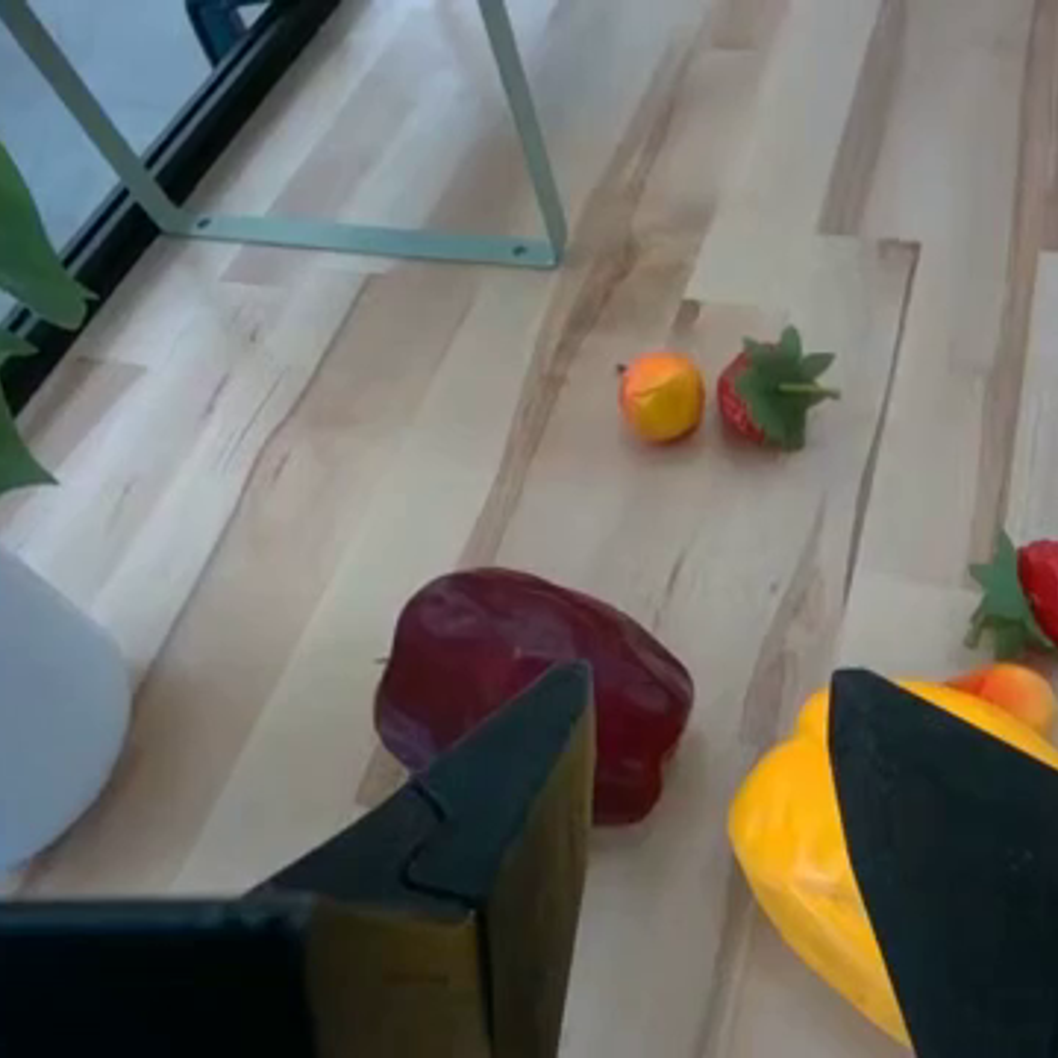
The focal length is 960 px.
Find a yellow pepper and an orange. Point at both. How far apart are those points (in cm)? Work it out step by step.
Yellow pepper: pixel (783, 818), depth: about 20.8 cm
Orange: pixel (659, 395), depth: about 32.6 cm
Gap across the image: about 11.2 cm
Depth gap = 32.6 - 20.8 = 11.8 cm
Straight-line distance = sqrt(gap across the image^2 + depth gap^2) = sqrt(11.2^2 + 11.8^2) = 16.3 cm
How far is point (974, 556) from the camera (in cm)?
29.8
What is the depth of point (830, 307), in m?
0.365
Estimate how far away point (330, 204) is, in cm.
45.4
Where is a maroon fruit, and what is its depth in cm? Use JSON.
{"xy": [489, 627], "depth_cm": 24.4}
